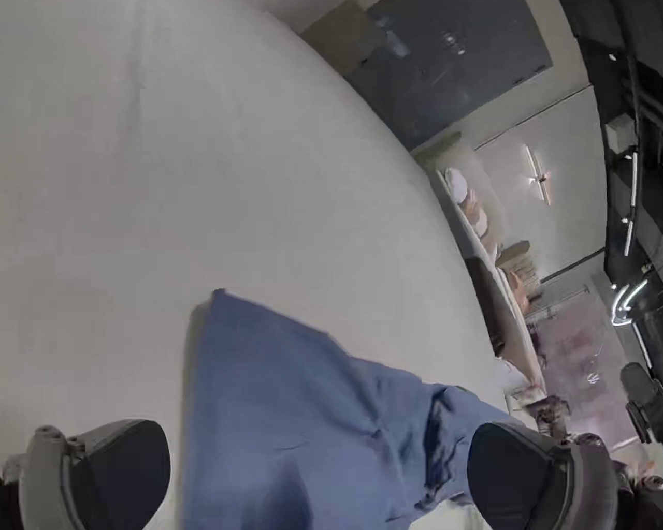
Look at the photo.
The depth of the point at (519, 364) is 196.8 centimetres.
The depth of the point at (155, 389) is 11.3 centimetres.
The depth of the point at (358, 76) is 238.7 centimetres.
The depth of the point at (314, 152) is 39.9 centimetres.
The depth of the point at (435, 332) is 44.0 centimetres.
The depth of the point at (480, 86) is 238.5 centimetres.
